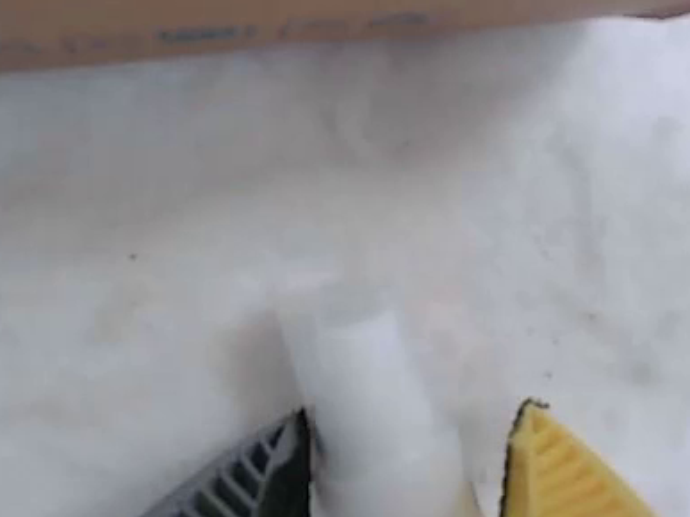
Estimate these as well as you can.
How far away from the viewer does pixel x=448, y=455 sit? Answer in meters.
0.119 meters.
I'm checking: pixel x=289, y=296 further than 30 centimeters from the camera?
No.
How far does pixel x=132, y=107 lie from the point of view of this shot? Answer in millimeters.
123 millimeters.
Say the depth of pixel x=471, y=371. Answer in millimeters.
135 millimeters.
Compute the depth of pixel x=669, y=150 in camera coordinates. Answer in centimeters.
14.1 centimeters.
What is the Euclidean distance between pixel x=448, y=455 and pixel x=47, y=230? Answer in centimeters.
6.8 centimeters.
